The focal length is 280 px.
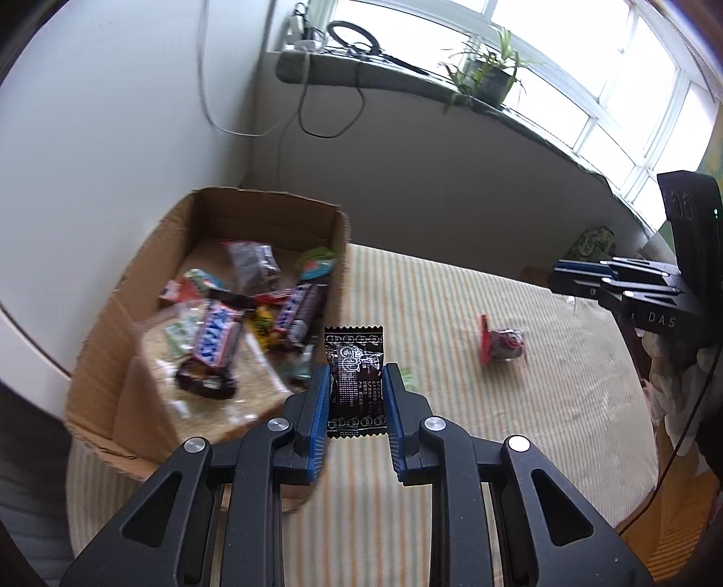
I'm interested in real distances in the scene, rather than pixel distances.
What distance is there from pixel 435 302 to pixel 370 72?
19.85 inches

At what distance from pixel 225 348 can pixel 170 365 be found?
4.8cm

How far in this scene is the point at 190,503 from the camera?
0.141ft

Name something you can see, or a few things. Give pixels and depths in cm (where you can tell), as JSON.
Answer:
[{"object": "potted plant", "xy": [488, 68]}, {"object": "cardboard box", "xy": [136, 289], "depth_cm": 17.5}, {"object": "windowsill", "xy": [407, 86], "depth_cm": 45.7}, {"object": "black printed snack packet", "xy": [355, 361], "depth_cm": 12.2}, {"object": "red-wrapped snack", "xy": [502, 346], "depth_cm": 25.2}, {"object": "green bag", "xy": [592, 244]}]

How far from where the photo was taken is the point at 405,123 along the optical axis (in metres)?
0.52

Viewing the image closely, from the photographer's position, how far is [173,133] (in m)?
0.24

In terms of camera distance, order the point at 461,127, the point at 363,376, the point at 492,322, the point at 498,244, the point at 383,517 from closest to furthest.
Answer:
the point at 363,376
the point at 383,517
the point at 492,322
the point at 461,127
the point at 498,244

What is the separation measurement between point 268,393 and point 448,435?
12.6 cm

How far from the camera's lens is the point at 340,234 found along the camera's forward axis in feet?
0.83

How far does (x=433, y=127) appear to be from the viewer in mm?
527

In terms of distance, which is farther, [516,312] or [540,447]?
[516,312]

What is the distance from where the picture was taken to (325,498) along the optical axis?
0.16 m

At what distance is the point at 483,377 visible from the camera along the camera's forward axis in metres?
0.26

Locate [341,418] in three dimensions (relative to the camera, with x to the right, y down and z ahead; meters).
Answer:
(-0.006, 0.051, 0.112)

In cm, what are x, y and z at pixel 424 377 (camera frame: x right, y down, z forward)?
(6.2, 7.0, 24.1)

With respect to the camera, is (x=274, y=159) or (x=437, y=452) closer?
(x=437, y=452)

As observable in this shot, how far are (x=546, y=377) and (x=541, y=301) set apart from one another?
137 millimetres

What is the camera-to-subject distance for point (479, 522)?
0.04m
